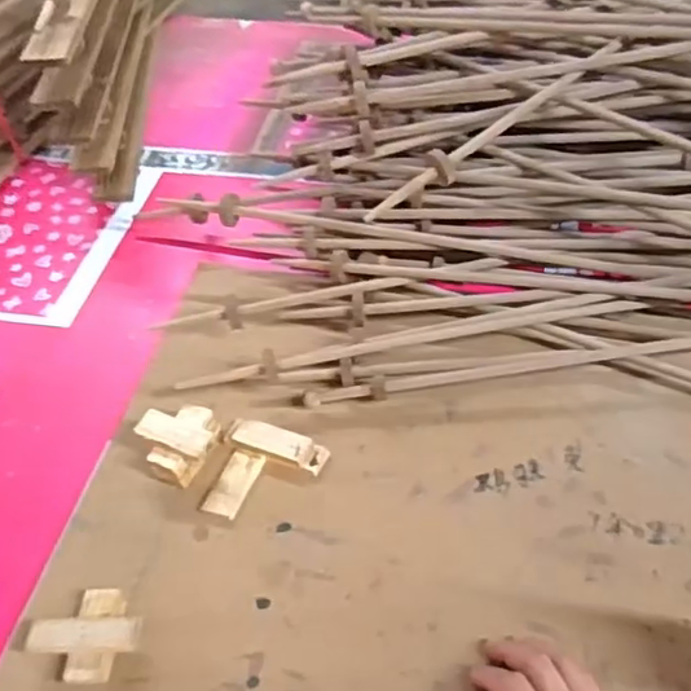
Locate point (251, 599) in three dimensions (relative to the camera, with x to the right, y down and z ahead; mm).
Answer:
(-73, 206, 591)

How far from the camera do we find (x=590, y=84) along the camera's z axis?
2.445 ft

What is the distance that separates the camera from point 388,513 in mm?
626

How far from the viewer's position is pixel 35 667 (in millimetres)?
567

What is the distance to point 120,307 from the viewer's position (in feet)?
2.774

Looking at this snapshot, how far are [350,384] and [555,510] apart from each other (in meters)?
0.221

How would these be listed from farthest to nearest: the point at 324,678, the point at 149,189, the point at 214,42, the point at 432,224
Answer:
the point at 214,42 → the point at 149,189 → the point at 432,224 → the point at 324,678

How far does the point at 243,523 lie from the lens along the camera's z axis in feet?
2.090

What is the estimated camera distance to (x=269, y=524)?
2.079 feet

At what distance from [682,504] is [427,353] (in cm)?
26.8

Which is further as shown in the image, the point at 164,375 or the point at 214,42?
the point at 214,42

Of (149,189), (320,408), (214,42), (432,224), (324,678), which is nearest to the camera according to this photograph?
(324,678)

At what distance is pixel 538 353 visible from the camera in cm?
69.0

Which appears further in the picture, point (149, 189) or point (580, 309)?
point (149, 189)

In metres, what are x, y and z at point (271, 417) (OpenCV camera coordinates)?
(-0.066, 0.070, 0.701)

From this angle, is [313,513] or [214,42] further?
[214,42]

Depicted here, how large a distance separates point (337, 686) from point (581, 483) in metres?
0.263

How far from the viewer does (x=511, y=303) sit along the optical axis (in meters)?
0.702

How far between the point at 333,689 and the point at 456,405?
10.72 inches

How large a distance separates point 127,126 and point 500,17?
48.4cm

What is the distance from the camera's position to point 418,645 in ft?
1.796

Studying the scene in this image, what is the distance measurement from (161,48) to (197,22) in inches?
3.54

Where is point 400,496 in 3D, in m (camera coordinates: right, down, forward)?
(0.050, 0.134, 0.636)
